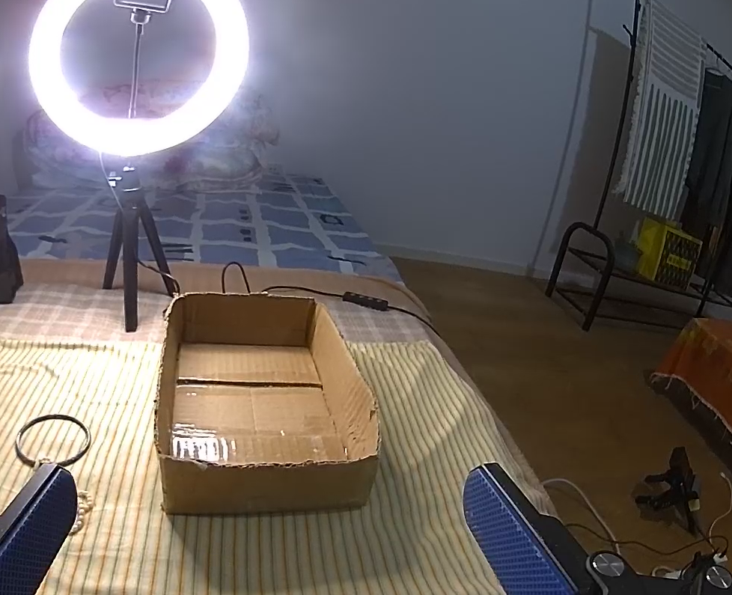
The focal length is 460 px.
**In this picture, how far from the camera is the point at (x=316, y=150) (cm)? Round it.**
178 cm

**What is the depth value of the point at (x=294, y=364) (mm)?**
511 mm

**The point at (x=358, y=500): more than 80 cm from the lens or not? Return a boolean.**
false

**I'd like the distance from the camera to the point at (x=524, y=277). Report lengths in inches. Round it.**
88 in

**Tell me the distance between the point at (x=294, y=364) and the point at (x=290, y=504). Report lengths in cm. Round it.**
21 cm

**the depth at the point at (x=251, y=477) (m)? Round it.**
0.29 m

